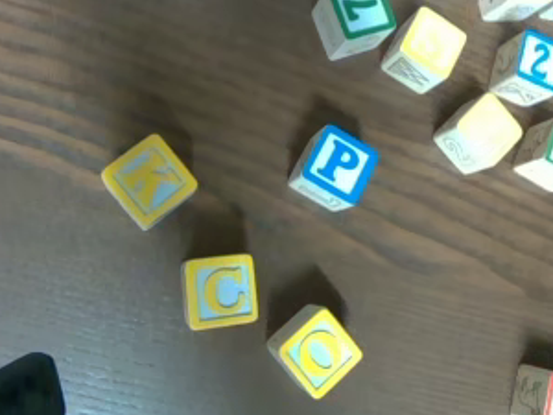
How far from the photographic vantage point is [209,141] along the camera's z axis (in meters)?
0.304

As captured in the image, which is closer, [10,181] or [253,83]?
[10,181]

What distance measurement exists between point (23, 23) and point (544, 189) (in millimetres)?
292

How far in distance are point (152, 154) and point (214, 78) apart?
0.063m

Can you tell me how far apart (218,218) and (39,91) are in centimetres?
10.2

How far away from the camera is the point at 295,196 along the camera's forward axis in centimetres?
30.9

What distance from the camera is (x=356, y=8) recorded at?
0.294 m

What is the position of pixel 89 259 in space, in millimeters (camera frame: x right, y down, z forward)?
(-85, 23, 287)

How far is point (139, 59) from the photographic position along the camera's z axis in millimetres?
301

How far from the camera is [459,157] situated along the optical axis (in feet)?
1.043

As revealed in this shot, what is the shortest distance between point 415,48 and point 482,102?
0.148 ft

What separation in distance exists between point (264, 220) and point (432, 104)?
0.117m

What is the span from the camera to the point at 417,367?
0.312m

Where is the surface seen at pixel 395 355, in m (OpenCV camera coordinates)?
(0.062, 0.077, 0.311)

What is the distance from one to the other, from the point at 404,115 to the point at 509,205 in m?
0.081

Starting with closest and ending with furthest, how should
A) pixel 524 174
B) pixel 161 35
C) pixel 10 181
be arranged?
pixel 10 181
pixel 161 35
pixel 524 174

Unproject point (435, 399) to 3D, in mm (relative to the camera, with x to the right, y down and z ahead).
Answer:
(84, 101, 313)

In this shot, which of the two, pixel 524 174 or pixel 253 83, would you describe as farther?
pixel 524 174

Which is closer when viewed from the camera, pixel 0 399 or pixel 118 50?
pixel 0 399

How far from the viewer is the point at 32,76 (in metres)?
0.291

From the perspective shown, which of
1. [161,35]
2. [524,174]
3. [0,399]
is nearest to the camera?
[0,399]

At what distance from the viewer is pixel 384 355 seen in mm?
310

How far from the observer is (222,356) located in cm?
29.4
